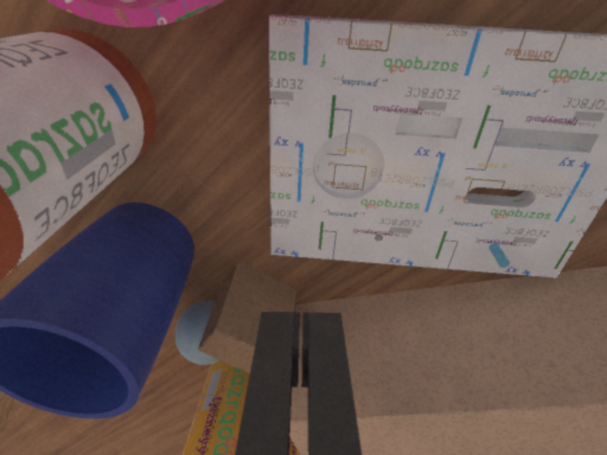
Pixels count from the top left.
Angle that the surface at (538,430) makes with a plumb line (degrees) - 90 deg
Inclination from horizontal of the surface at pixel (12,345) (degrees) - 89 deg
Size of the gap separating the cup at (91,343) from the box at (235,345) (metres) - 0.02 metres
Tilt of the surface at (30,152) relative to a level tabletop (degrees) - 90 deg
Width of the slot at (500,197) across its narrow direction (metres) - 0.01 metres
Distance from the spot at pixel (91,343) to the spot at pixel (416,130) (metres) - 0.17 metres
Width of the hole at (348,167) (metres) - 0.04 metres
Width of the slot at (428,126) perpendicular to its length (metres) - 0.01 metres
